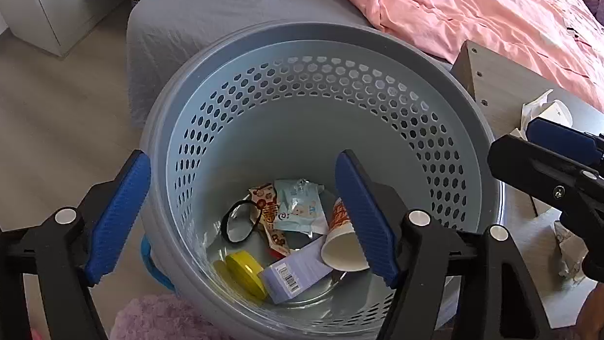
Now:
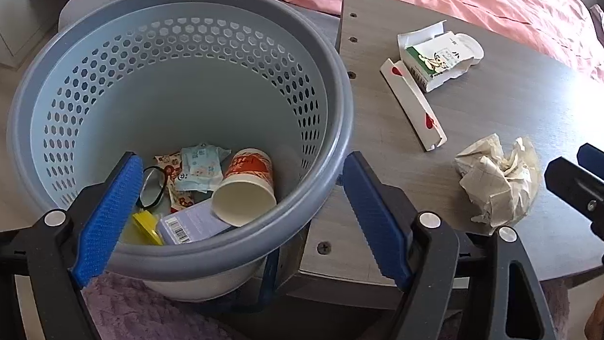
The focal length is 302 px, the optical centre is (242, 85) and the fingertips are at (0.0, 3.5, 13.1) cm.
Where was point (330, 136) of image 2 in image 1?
[494, 210]
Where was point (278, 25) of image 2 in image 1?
[429, 84]
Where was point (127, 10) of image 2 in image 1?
[260, 43]
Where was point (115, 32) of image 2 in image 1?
[248, 65]
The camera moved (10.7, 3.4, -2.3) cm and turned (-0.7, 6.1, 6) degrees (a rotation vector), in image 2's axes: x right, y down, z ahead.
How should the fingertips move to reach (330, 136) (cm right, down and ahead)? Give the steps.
In image 1: (494, 210)
Lens distortion: too large to triangulate
Estimated depth ≈ 17.5 cm
Right of the camera ≈ 5.3 cm
Down from the camera ≈ 3.1 cm
Offset = (right, down, depth) - fingertips = (5.3, 3.1, 17.5) - (0.0, 3.5, 13.1) = (5.3, -0.4, 4.4) cm
Between the fingers? no
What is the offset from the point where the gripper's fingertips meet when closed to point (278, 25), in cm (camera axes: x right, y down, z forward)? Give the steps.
In image 1: (429, 84)
Lens distortion: too large to triangulate
Estimated depth ≈ 27.4 cm
Right of the camera = (x - centre x) · depth / focal length = (278 - 242) · 27.4 / 302 = 3.3 cm
Down from the camera = (y - centre y) · depth / focal length = (25 - 85) · 27.4 / 302 = -5.4 cm
Offset = (right, down, depth) - fingertips = (3.3, -5.4, 27.4) - (0.0, 3.5, 13.1) = (3.3, -8.9, 14.3) cm
Between the fingers? no
